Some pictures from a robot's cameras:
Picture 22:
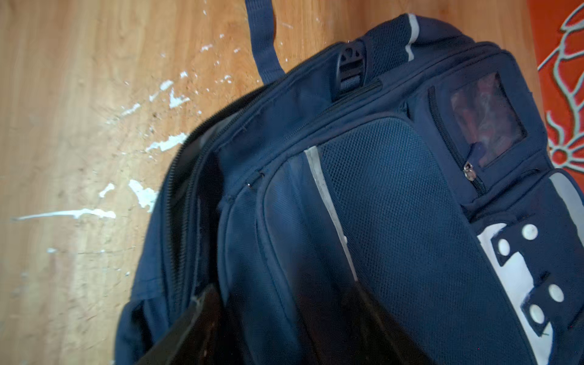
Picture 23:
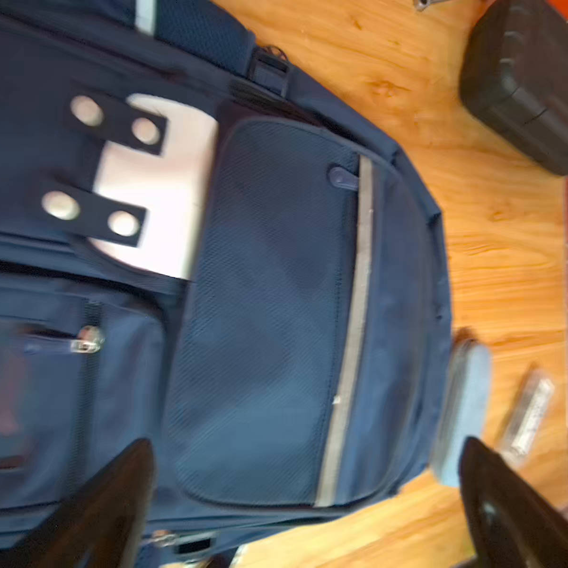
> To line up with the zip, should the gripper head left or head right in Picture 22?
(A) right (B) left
A
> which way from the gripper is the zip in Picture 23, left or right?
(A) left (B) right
A
